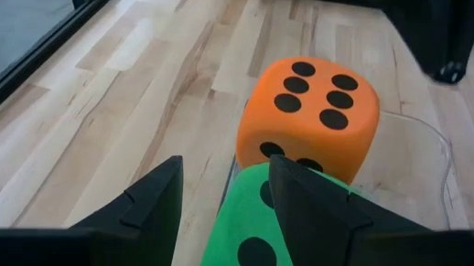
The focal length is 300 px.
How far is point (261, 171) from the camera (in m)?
0.158
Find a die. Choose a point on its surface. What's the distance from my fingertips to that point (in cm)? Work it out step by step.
Where the fingertips would meet: at (228, 166), depth ≈ 11.0 cm
Die: at (311, 112), depth ≈ 18.2 cm
Forward = object depth − fingertip depth = 18.2 − 11.0 = 7.2 cm
Right of the fingertips ≈ 5.8 cm
Down from the fingertips ≈ -2.0 cm
Total distance = √(forward² + right² + down²) = √(7.2² + 5.8² + (-2.0)²) = 9.5 cm
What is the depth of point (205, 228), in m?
0.298
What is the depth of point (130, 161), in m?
0.351
